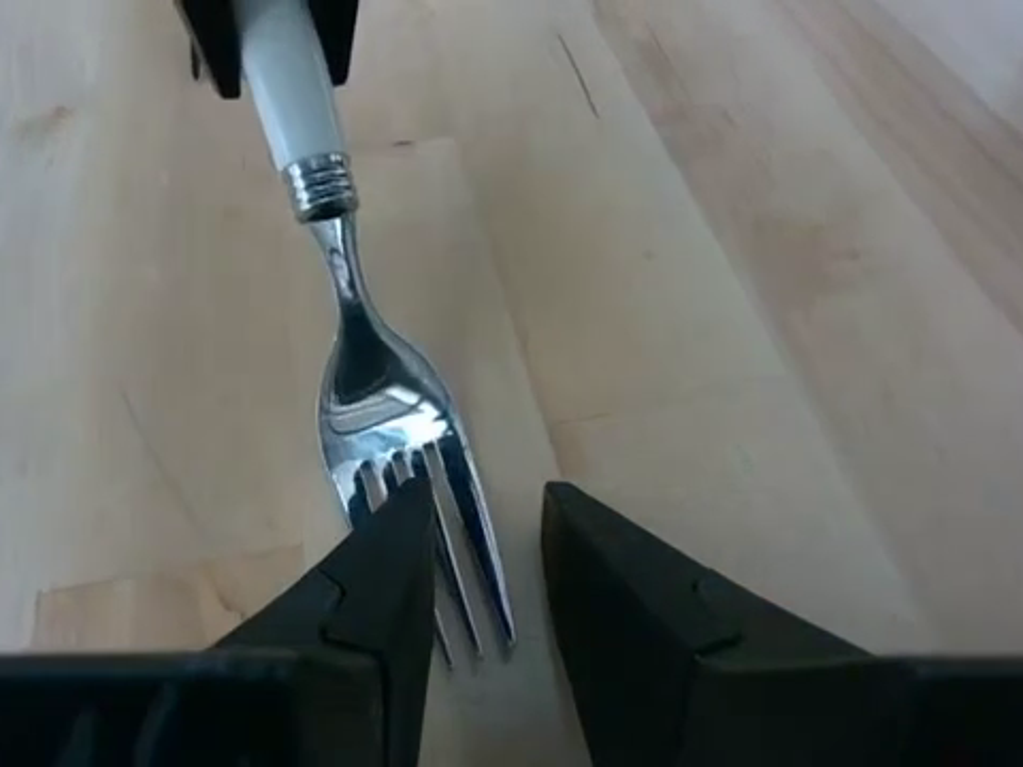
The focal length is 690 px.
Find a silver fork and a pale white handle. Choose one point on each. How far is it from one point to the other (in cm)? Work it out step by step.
Silver fork: at (393, 437), depth: about 11.3 cm
Pale white handle: at (280, 45), depth: about 11.8 cm
Gap across the image: about 7.0 cm
Depth gap = 11.8 - 11.3 = 0.5 cm
Straight-line distance = sqrt(gap across the image^2 + depth gap^2) = sqrt(7.0^2 + 0.5^2) = 7.0 cm
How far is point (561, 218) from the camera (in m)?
0.143
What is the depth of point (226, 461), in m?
0.118
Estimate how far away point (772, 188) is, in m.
0.144
